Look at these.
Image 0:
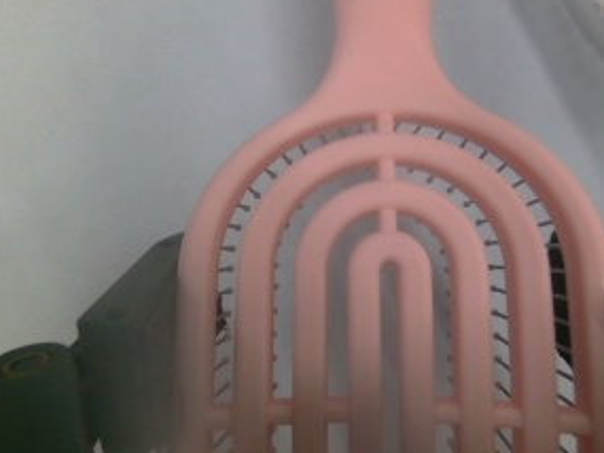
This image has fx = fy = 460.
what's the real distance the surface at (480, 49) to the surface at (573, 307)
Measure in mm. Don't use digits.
one hundred three millimetres

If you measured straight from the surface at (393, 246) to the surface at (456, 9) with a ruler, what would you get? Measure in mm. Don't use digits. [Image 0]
one hundred eleven millimetres

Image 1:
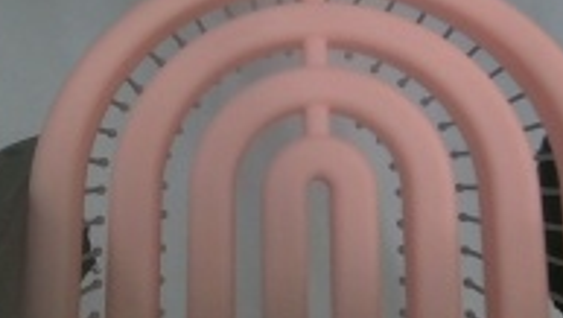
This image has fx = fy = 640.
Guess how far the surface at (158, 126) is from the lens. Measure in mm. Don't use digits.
seventy-three millimetres

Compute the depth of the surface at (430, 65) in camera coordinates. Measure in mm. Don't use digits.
seventy-two millimetres

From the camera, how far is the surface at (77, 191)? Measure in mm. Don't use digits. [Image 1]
seventy-three millimetres

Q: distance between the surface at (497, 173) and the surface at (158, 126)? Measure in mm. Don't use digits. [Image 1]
thirty-eight millimetres

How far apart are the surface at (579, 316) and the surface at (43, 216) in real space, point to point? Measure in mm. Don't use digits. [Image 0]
one hundred forty-one millimetres

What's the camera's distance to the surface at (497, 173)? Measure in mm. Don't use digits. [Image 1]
seventy millimetres

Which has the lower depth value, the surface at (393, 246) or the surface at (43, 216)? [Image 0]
the surface at (393, 246)

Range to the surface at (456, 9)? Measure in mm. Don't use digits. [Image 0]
one hundred forty-five millimetres

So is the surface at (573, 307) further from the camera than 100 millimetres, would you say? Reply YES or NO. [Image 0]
NO

